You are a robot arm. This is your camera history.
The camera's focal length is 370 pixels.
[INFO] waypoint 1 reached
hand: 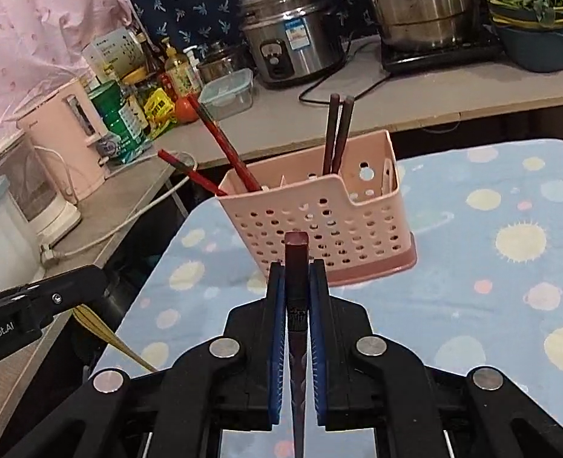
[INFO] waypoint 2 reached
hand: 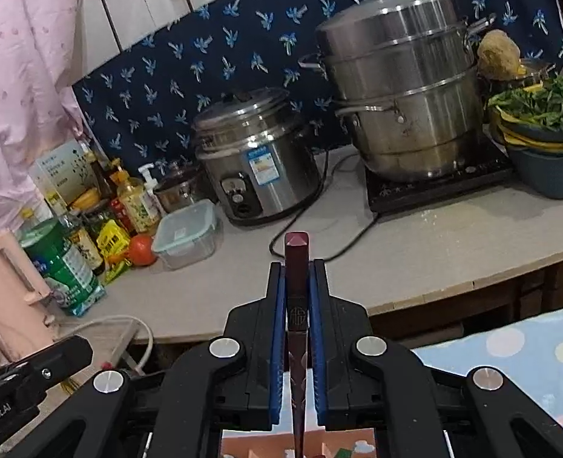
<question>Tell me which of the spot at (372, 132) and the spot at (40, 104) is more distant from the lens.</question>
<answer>The spot at (40, 104).</answer>
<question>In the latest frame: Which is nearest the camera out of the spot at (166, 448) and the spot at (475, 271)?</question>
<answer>The spot at (166, 448).</answer>
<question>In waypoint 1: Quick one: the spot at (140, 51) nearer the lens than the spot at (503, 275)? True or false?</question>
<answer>False.</answer>
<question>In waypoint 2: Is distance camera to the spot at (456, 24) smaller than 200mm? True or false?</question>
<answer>False.</answer>
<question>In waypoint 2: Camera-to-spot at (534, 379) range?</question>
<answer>325mm.</answer>
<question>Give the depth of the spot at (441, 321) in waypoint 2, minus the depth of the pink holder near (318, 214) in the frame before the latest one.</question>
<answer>252mm.</answer>
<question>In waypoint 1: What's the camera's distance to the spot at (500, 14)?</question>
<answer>555mm.</answer>
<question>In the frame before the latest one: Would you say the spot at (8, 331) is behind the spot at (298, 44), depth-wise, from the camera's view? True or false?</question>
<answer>False.</answer>
